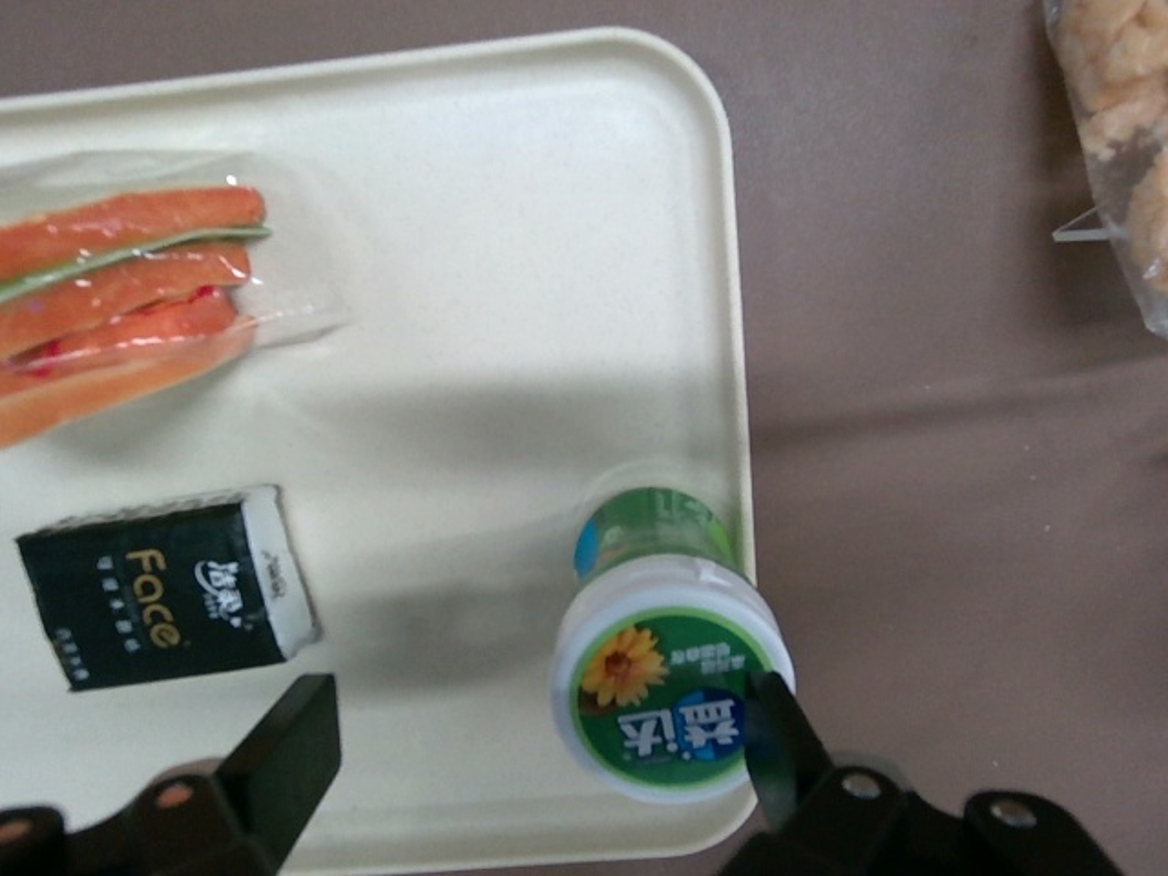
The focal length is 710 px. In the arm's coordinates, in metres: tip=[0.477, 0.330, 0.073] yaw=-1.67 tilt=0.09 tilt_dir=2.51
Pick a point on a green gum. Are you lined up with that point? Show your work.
Green gum: pixel (668, 683)
Spot straight below the gripper: (548, 680)
Gap right in the image: about 0.026 m
Gap up in the image: about 0.001 m
Image right, in the arm's axes = (cos(yaw), sin(yaw)) = (cos(-1.67), sin(-1.67)) = (-0.099, -0.995)
Image up, in the arm's axes = (-sin(yaw), cos(yaw)) = (0.995, -0.099)
Move = gap right * image right + gap up * image up = 0.026 * (-0.099, -0.995) + 0.001 * (0.995, -0.099) = (-0.002, -0.026) m
New position = tip + move = (0.477, 0.330) + (-0.002, -0.026) = (0.475, 0.304) m
Distance to move = sqrt((-0.002)^2 + (-0.026)^2) = 0.026 m
Lined up (within 0.02 m)? 0.026 >= 0.02, so no
